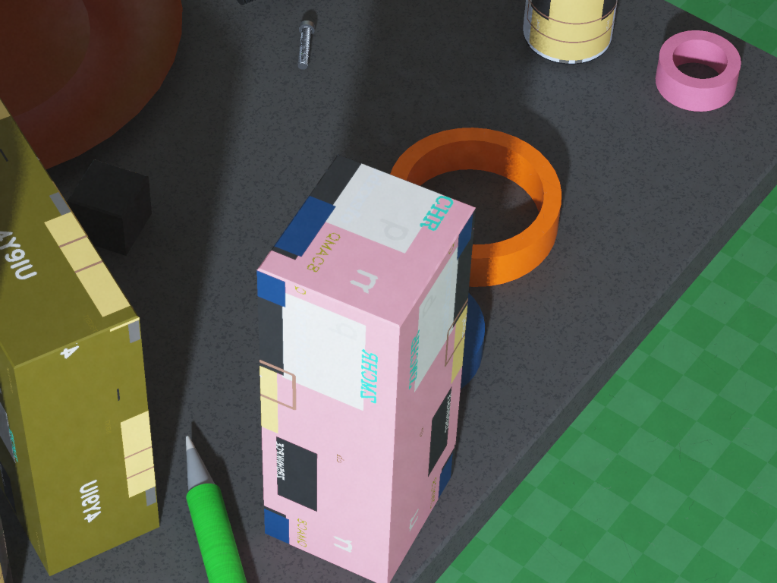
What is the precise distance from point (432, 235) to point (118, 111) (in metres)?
0.359

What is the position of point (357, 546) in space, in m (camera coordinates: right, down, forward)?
(-0.015, 0.122, 1.077)

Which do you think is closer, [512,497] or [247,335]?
[247,335]

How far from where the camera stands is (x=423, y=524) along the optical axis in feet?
3.655

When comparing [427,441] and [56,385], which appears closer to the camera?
[56,385]

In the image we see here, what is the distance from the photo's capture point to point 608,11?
1.295m

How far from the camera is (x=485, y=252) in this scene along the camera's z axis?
119.8cm

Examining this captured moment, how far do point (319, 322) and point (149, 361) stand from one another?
0.240 metres

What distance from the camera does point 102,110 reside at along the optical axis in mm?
1272

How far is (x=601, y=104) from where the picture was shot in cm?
130.2

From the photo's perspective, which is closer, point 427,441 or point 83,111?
point 427,441

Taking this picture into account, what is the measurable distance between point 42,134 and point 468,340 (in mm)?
278

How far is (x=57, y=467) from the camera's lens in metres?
1.030

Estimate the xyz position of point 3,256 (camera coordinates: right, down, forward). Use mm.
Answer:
(-172, -16, 999)

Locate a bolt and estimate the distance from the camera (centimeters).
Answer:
(305, 42), 131.7 centimeters

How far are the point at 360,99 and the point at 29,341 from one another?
0.382m

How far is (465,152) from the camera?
4.120 ft

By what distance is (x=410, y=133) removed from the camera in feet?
4.210
